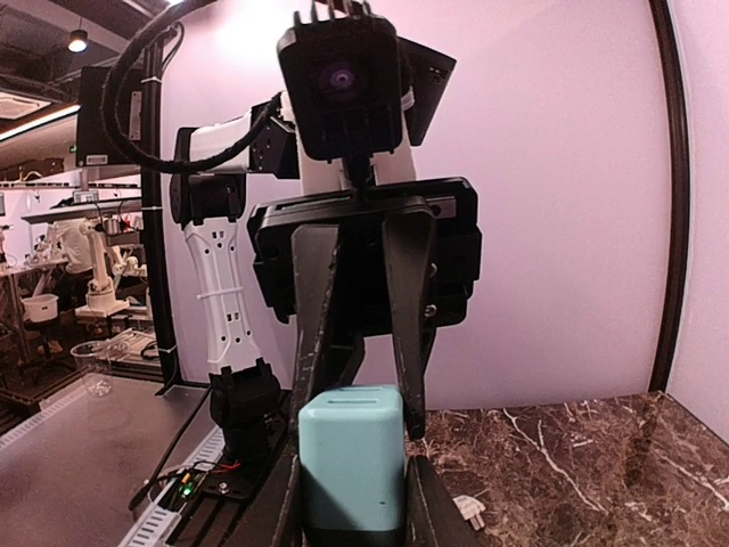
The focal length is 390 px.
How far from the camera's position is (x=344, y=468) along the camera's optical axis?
8.5 cm

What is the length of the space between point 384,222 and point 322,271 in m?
0.032

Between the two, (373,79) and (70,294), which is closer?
(373,79)

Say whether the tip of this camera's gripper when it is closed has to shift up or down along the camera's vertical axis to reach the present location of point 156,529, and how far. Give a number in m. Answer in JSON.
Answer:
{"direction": "down", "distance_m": 0.242}

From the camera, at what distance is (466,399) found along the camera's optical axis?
2.203 feet

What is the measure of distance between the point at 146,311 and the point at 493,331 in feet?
3.560

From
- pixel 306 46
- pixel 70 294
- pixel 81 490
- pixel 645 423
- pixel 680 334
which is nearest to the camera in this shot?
pixel 306 46

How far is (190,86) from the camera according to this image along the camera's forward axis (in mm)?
637

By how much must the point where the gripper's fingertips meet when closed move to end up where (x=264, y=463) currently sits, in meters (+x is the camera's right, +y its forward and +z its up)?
(-0.123, 0.396, -0.209)

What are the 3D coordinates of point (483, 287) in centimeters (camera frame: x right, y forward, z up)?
(22.2, 64.3, -2.2)

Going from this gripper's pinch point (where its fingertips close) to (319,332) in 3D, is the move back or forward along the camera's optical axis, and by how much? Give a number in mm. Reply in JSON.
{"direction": "forward", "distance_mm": 30}

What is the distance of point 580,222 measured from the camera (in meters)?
0.604

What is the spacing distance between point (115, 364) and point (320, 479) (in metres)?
0.941

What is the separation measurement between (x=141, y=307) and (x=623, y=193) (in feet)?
4.659

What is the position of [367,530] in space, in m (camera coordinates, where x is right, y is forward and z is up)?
(0.003, 0.082, -0.062)

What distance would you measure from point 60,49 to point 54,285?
2840 mm

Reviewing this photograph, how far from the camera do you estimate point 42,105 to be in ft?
11.711

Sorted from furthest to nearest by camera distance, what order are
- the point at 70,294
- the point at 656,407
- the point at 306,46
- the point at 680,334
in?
the point at 70,294 → the point at 680,334 → the point at 656,407 → the point at 306,46

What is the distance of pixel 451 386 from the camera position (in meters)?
0.671

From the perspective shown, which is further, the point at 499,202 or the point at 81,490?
the point at 499,202

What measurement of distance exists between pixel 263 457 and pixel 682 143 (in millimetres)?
903

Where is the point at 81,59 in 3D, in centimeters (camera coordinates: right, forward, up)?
(-312.3, 325.4, 246.4)

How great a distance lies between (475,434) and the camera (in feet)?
1.810

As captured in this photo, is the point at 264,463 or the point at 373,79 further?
the point at 264,463

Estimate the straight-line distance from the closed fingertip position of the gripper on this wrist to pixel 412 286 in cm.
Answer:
6.4

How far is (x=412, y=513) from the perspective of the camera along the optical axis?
7.8cm

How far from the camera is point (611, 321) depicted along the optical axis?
0.625 m
